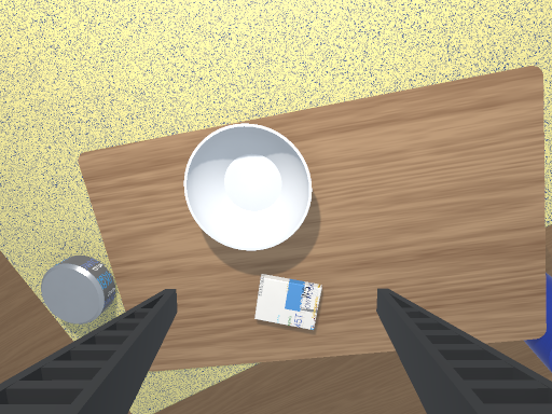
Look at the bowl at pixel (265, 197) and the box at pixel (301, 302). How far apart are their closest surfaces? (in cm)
5.6

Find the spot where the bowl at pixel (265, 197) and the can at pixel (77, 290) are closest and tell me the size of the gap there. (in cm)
16.2

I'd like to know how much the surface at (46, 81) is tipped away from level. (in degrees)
0

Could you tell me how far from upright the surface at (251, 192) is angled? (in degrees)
90

